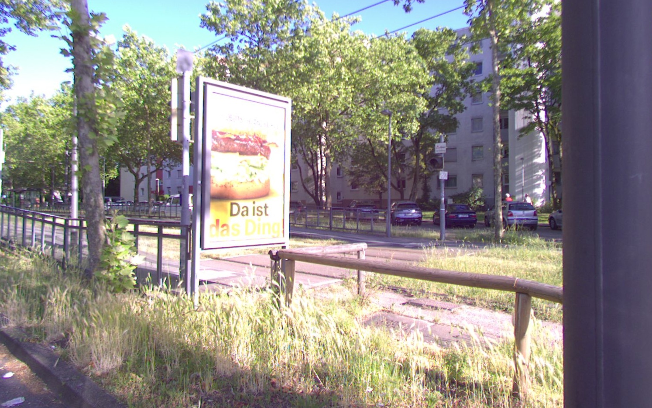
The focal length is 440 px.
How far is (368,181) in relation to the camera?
5124 centimetres

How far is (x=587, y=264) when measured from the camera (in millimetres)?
9257

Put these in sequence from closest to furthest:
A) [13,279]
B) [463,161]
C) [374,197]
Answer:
[13,279] → [463,161] → [374,197]

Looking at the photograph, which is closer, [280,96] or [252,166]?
[252,166]

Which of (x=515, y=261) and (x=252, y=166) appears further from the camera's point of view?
(x=515, y=261)

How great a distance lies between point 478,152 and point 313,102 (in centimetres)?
2520

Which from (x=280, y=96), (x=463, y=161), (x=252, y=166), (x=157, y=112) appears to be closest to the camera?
(x=252, y=166)

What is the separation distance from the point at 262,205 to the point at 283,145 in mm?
868

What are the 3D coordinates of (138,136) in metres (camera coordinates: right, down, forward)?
(-14.20, -4.94, 32.66)

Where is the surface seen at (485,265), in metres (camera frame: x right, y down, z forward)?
(3.15, 1.17, 8.64)

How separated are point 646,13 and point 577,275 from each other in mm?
7104

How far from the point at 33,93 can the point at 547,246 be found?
53377mm

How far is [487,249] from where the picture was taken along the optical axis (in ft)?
40.2

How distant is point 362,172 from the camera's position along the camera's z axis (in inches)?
1750

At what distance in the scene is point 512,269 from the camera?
26.3 ft

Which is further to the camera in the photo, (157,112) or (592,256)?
(157,112)

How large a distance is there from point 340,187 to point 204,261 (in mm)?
43588

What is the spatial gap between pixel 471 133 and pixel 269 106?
41.8 m

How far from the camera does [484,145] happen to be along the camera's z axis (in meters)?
43.4

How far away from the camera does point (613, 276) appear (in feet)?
25.4

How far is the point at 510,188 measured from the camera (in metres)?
38.2

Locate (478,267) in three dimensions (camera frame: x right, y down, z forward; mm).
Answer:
(2942, 1180, 8449)

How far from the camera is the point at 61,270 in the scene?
803 cm
